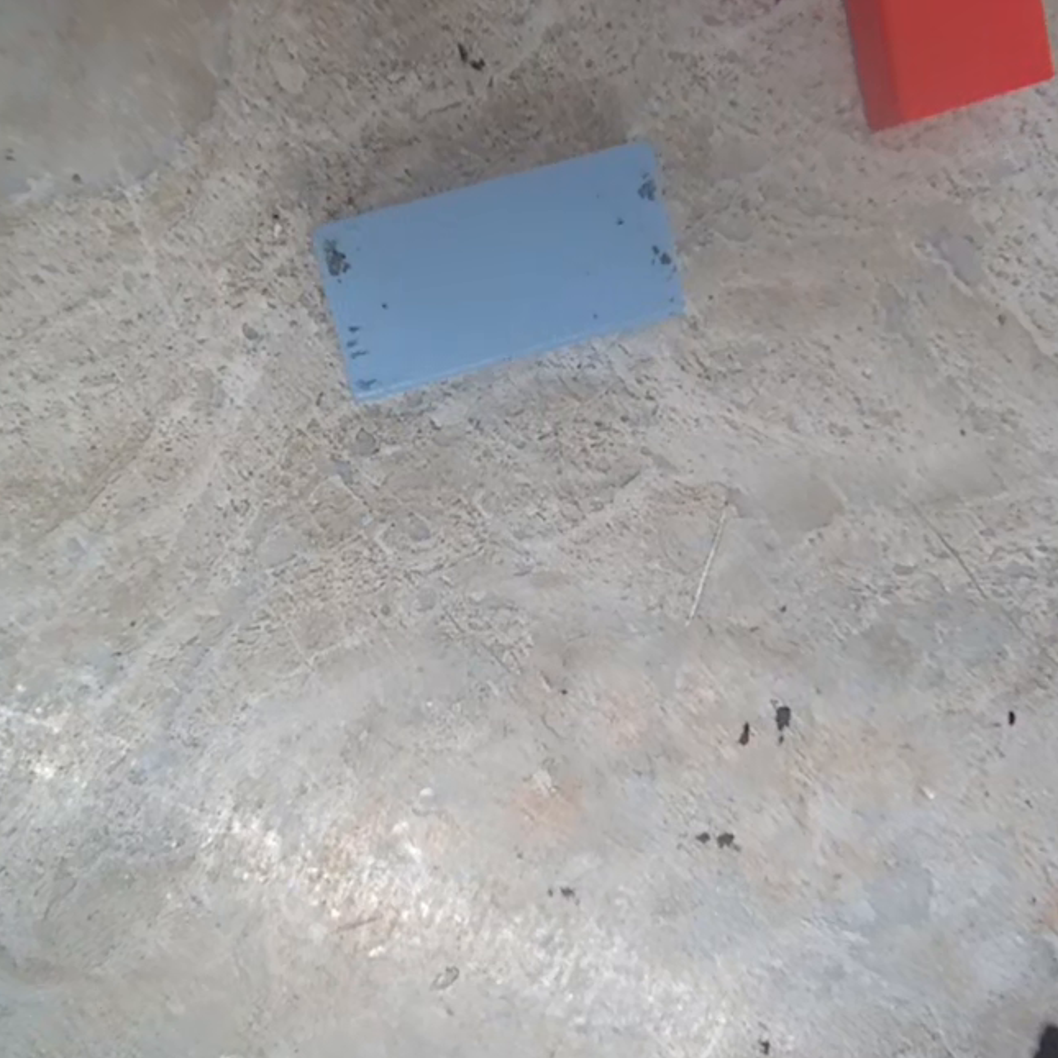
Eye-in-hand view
- Sliding a ruler held flat across the picture from its top edge downward, which of the red block at [950, 5] or the blue block at [502, 273] does the ruler reach first?
- the red block
- If the camera panned right, would the red block at [950, 5]'s distance from the centre of the view grow?
- no
- If the photo is revealed on screen with an upward wipe, which of the blue block at [502, 273] or the red block at [950, 5] shows up first?
- the blue block
- If the red block at [950, 5] were pushed to the right in the image, would it end up nearer the photo's centre?
- no
